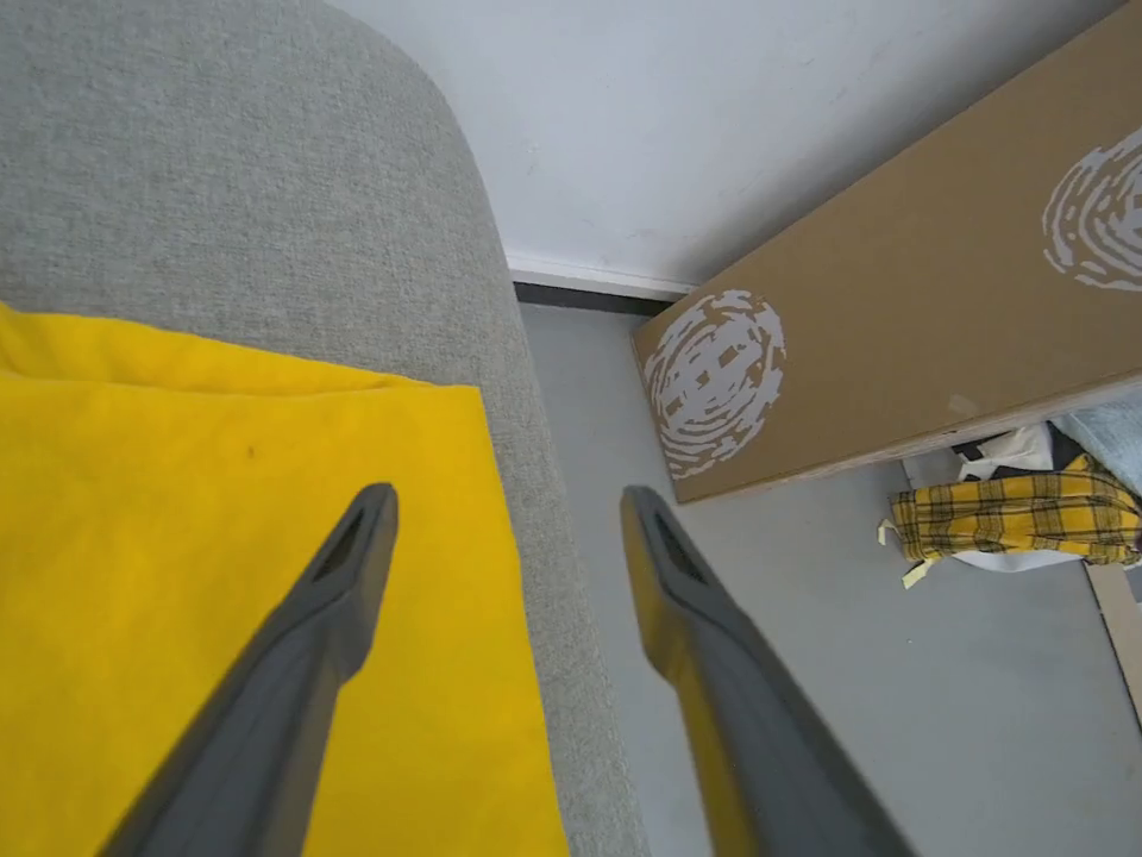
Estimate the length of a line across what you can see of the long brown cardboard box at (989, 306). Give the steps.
Actual size ≈ 25.4 cm
Edges: (939, 127), (1022, 423)
Size in the image = √((1022 - 939)² + (423 - 127)²) = 307 px
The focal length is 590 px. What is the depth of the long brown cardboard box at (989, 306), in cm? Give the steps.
Depth = focal length × actual size / size in the image = 590 × 25.4 / 307 = 48.8 cm
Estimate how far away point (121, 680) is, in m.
0.110
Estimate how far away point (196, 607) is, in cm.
12.1
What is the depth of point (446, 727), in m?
0.153
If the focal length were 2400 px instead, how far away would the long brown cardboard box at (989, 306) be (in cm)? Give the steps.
Depth = focal length × actual size / size in the image = 2400 × 25.4 / 307 = 198.6 cm
